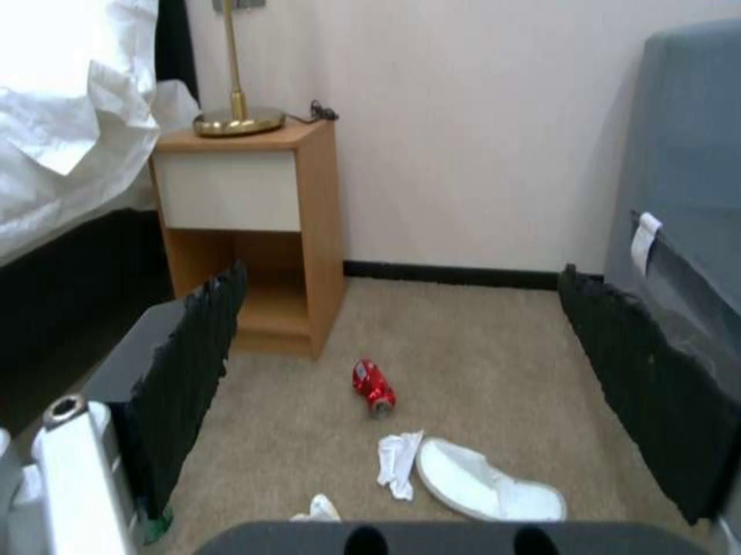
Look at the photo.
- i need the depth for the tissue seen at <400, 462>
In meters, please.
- roughly 0.748 meters
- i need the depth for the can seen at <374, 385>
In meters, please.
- roughly 0.869 meters
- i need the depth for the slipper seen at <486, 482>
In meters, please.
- roughly 0.679 meters
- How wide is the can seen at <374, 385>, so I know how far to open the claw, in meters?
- roughly 0.074 meters
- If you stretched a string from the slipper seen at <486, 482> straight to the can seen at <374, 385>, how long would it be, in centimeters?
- roughly 29.1 centimeters
